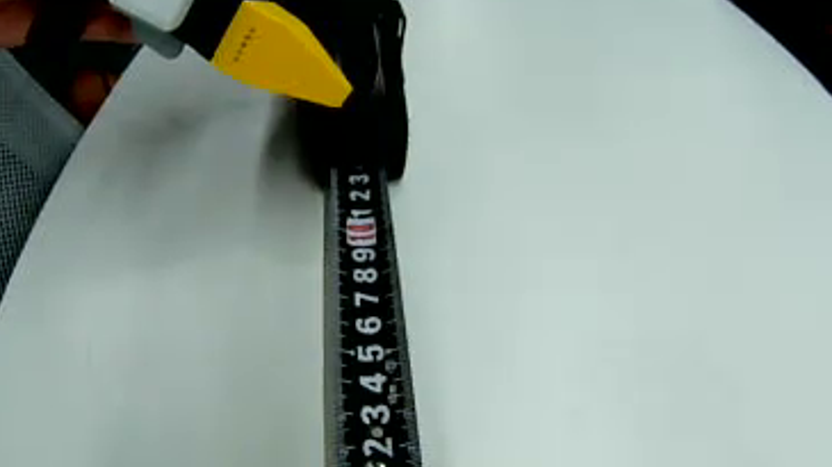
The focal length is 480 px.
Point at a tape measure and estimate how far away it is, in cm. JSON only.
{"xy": [374, 459], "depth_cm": 11.6}
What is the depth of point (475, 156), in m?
0.223
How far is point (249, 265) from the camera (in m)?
0.190
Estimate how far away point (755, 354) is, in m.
0.137
